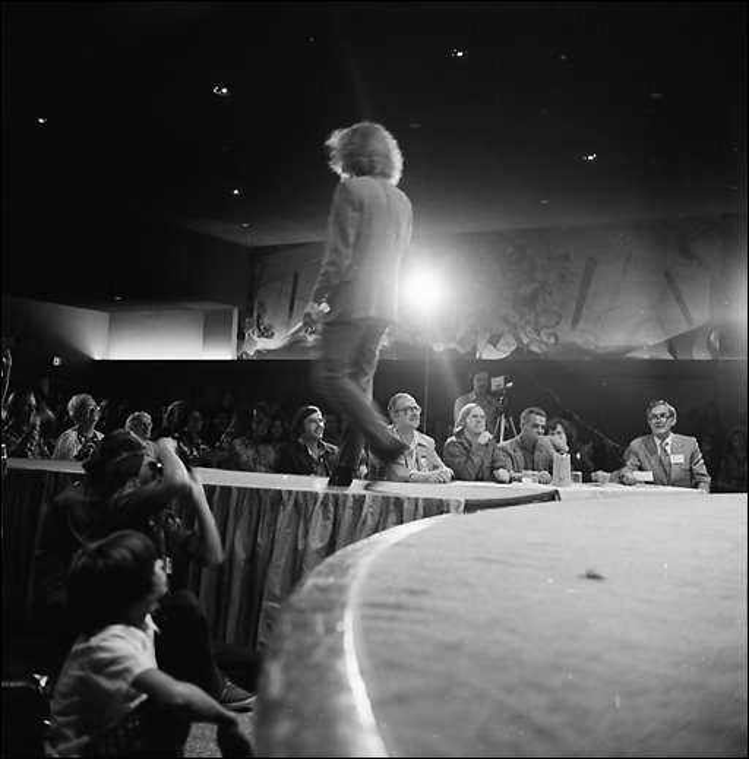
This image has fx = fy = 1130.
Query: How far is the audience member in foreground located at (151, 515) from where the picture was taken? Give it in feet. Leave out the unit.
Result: 15.0
